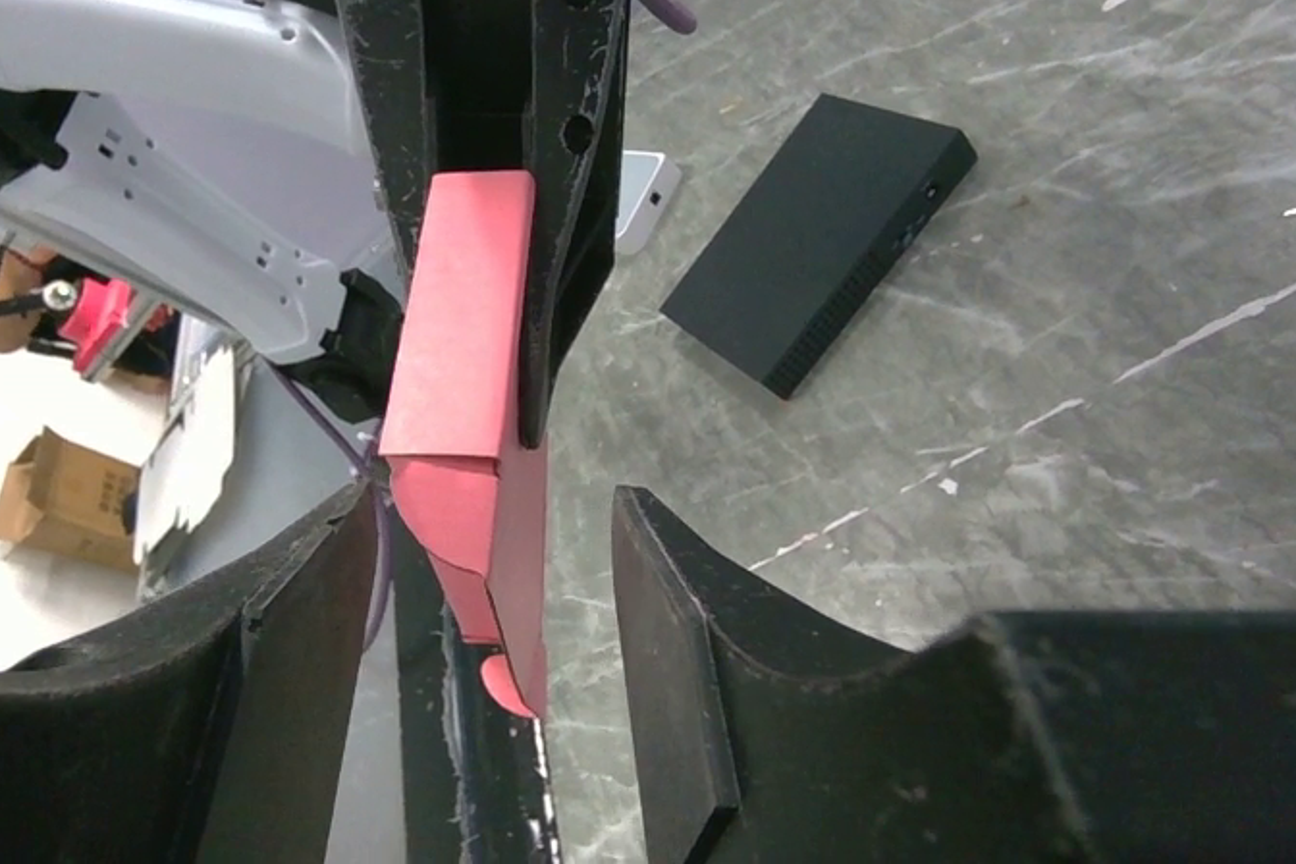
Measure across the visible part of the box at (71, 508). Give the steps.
Physical size ~ 34.5 cm
Opposite edges: (60, 553), (88, 449)
Size in pixels = sqrt((88 - 60)**2 + (553 - 449)**2) = 108 px
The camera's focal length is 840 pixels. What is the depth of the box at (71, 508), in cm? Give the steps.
Depth = focal length * physical size / size in pixels = 840 * 34.5 / 108 = 268.3 cm
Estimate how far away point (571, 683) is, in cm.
47.6
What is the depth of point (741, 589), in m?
0.09
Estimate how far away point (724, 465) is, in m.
0.46
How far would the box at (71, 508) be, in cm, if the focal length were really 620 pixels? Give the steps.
Depth = focal length * physical size / size in pixels = 620 * 34.5 / 108 = 198.1 cm
